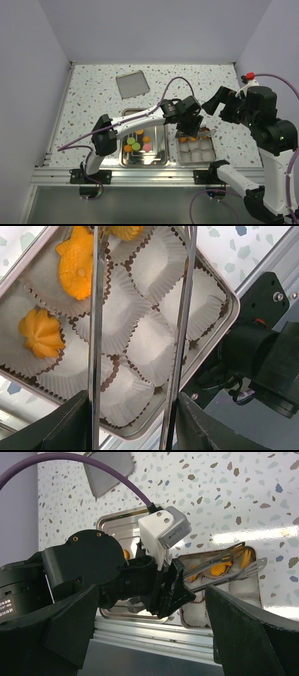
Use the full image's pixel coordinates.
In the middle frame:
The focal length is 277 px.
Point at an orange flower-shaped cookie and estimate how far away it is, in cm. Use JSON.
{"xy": [42, 333], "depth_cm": 22.3}
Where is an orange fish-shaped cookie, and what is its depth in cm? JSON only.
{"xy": [77, 267], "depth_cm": 22.3}
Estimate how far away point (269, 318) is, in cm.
37.0
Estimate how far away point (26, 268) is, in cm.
22.0
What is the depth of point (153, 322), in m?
0.27
